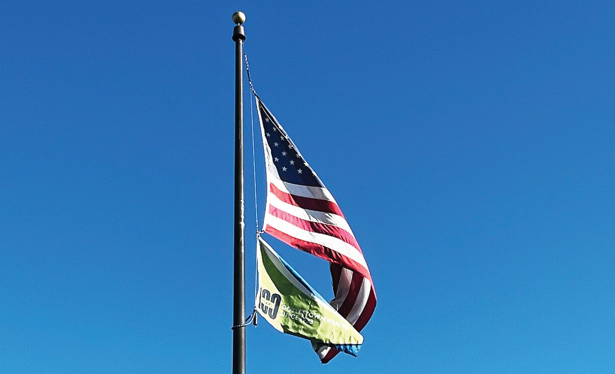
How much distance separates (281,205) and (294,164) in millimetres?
1079

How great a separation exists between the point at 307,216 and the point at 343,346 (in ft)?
7.92

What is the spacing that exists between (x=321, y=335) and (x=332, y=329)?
351 millimetres

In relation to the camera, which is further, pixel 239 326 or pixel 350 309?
pixel 350 309

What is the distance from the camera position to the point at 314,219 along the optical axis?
13502 millimetres

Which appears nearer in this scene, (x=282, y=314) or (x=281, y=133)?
(x=282, y=314)

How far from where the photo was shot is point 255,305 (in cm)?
1138

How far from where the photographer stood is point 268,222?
12.4m

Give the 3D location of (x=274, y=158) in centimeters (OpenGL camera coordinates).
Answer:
(-60, 52, -1370)

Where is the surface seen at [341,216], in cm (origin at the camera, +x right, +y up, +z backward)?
(64, -55, -1401)

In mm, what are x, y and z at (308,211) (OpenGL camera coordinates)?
(9, -448, -13532)

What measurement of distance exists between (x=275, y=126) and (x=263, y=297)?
12.2ft

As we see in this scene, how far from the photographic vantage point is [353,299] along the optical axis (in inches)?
568

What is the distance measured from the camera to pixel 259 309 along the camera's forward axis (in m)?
11.4

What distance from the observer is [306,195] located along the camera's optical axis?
13.7m

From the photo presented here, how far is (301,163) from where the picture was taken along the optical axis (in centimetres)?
1385

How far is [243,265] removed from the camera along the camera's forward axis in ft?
36.5

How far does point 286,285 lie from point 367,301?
9.51 feet

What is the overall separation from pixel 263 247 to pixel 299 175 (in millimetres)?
2074

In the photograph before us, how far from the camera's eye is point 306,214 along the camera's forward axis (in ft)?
44.2
